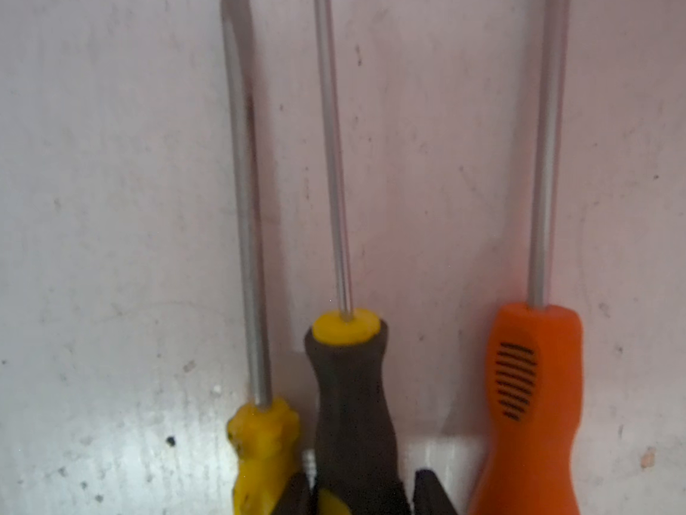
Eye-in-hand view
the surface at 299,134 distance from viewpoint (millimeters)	94
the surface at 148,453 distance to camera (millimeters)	106
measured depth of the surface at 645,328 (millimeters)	102
